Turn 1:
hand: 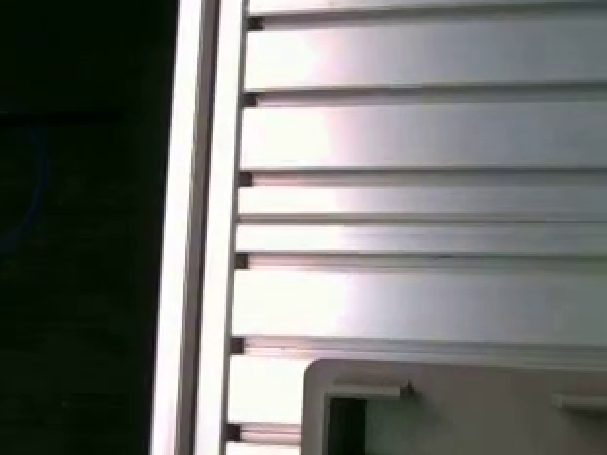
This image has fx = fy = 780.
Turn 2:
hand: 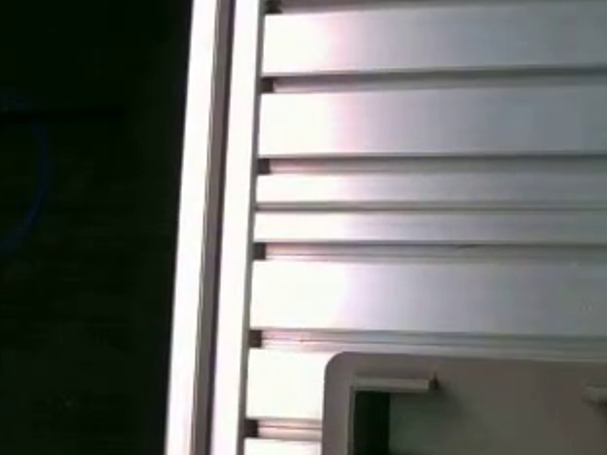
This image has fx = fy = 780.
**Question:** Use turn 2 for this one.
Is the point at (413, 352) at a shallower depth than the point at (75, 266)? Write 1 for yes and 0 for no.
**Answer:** 1

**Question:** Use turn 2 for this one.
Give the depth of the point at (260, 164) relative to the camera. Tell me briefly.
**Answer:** 0.356 m.

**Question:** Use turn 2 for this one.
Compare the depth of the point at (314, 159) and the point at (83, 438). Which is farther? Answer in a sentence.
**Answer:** The more distant is the point at (83, 438).

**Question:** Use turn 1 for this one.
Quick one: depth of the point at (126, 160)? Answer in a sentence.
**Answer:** It's about 1.353 m away.

